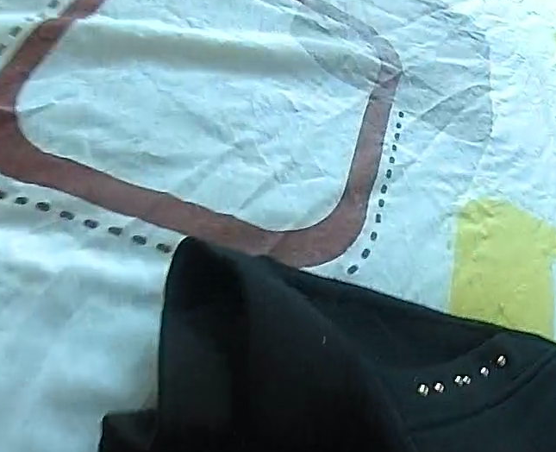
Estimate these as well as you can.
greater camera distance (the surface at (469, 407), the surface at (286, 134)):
surface at (286, 134)
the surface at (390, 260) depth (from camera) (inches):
10.9
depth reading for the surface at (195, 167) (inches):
10.1
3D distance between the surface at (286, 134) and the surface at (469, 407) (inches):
6.7
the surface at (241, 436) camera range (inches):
6.5
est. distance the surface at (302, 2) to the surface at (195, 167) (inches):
6.8
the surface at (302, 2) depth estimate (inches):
14.1
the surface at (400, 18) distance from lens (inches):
15.9
